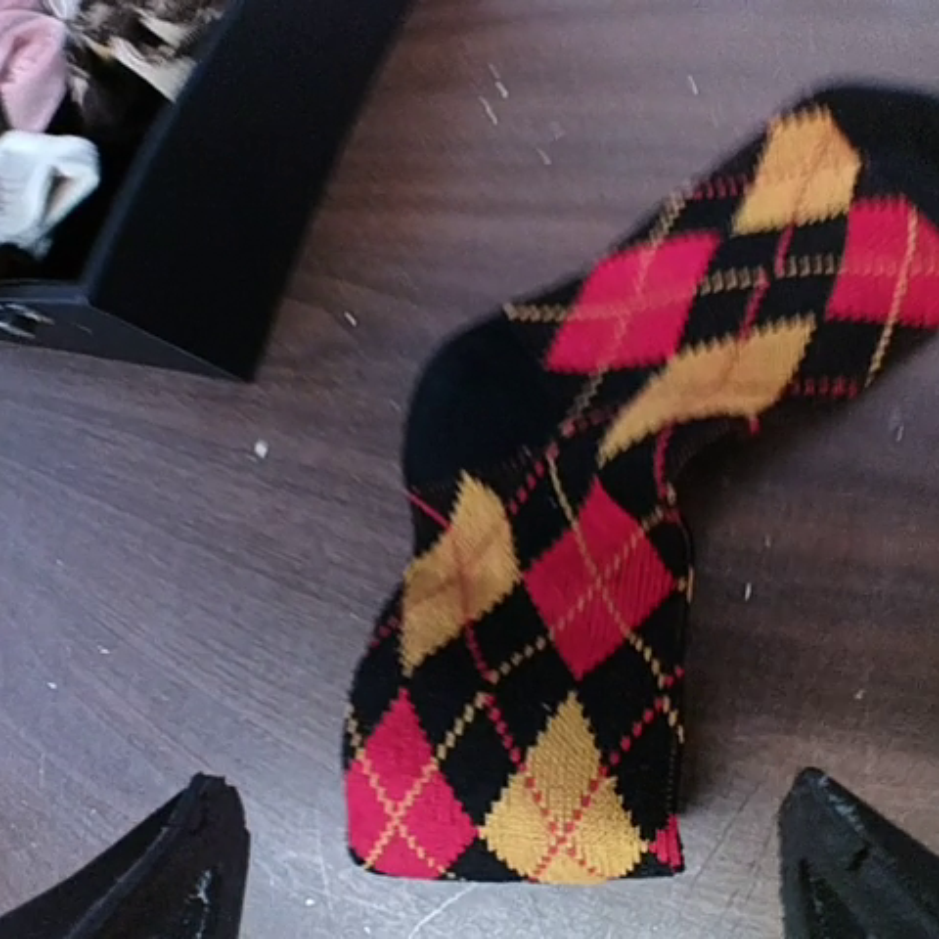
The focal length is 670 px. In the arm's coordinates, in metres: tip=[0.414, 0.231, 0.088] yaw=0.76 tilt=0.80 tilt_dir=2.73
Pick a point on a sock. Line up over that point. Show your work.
Sock: pixel (517, 728)
Where the gripper would land: (571, 786)
Gap right in the picture ≈ -0.012 m
Gap up in the picture ≈ 0.012 m
Picture right, in the arm's axes = (cos(yaw), sin(yaw)) = (cos(0.76), sin(0.76)) = (0.725, 0.689)
Picture up, in the arm's axes = (-sin(yaw), cos(yaw)) = (-0.689, 0.725)
Move = gap right × picture right + gap up × picture up = -0.012 × (0.725, 0.689) + 0.012 × (-0.689, 0.725) = (-0.017, 0.000) m
New position = tip + move = (0.414, 0.231) + (-0.017, 0.000) = (0.397, 0.231) m
Length of the move = √((-0.017)² + 0.000²) = 0.017 m
Lined up already (within 0.02 m)? 0.017 < 0.02, so yes
